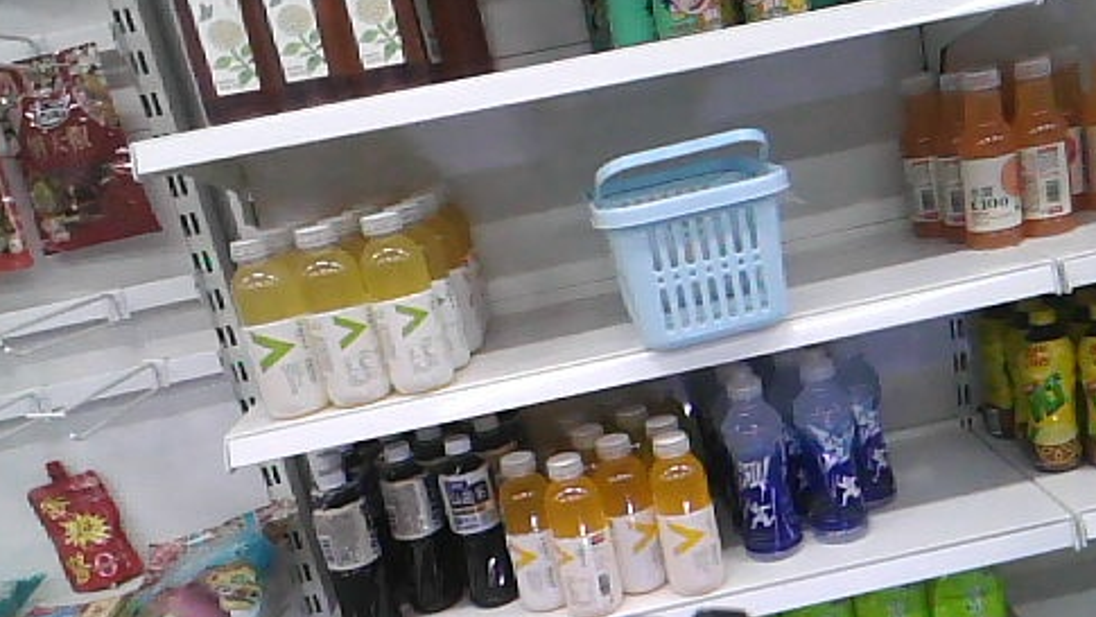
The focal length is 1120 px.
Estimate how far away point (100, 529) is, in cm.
147.9
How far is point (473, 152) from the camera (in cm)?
143.1
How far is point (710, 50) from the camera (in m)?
1.08
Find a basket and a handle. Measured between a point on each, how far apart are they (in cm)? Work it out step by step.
Basket: pixel (690, 218), depth ≈ 108.7 cm
Handle: pixel (731, 138), depth ≈ 108.5 cm
Difference across the image ≈ 8.6 cm
Depth difference = 108.7 − 108.5 = 0.2 cm
Total distance = √(difference across the image² + depth difference²) = √(8.6² + 0.2²) = 8.6 cm
